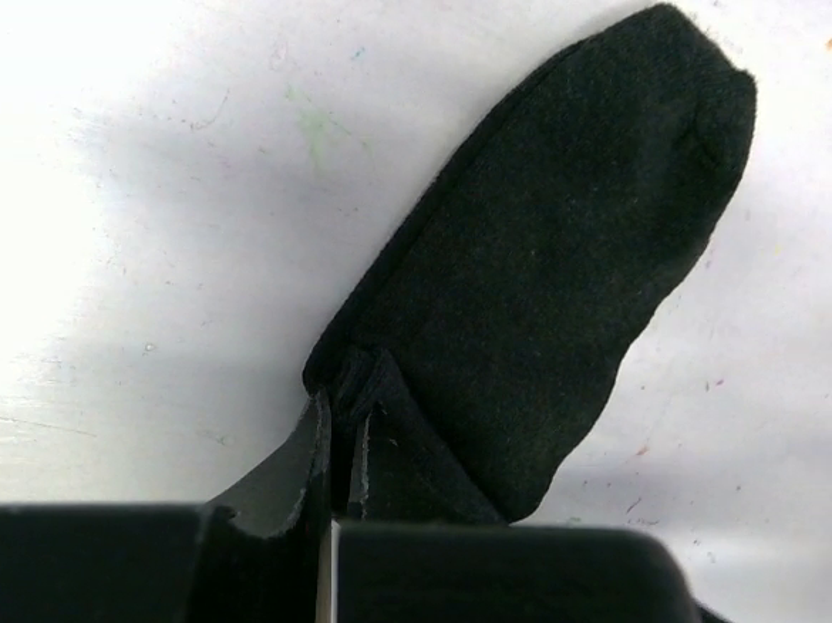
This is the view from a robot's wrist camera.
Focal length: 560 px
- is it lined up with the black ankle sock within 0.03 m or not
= No.
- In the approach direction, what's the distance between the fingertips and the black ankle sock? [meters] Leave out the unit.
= 0.034
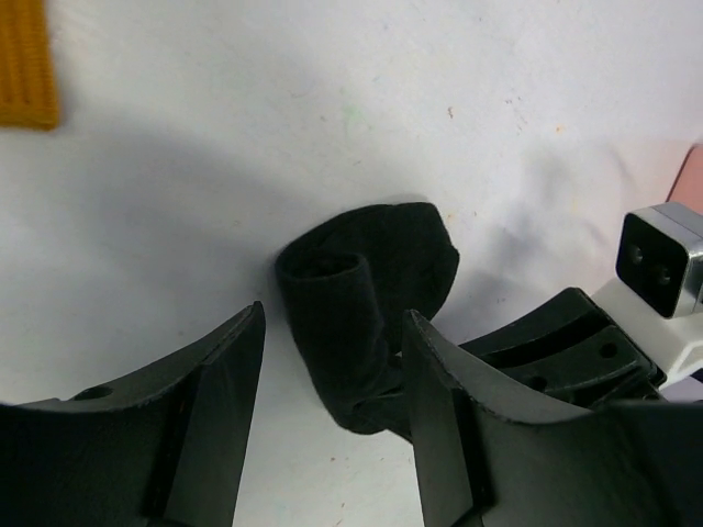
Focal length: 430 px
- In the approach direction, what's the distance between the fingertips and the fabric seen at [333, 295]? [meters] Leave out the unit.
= 0.021
